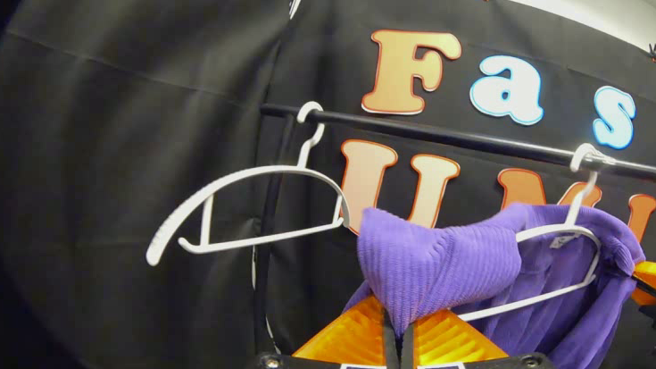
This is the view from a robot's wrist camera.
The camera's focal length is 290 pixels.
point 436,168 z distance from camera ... 69 cm
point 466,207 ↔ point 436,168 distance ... 14 cm
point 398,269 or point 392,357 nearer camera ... point 392,357
